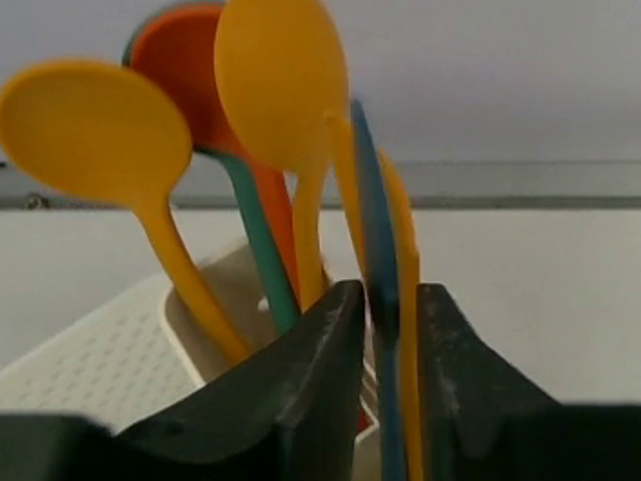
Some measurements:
Input: Sorting the image centre and the white containers at pixel <97, 353> by x ascending, which comes first, the object or the centre?
Output: The object.
Input: Suppose I mirror this picture across its horizontal axis. Would the white containers at pixel <97, 353> then appear on the left or right?
Output: Left.
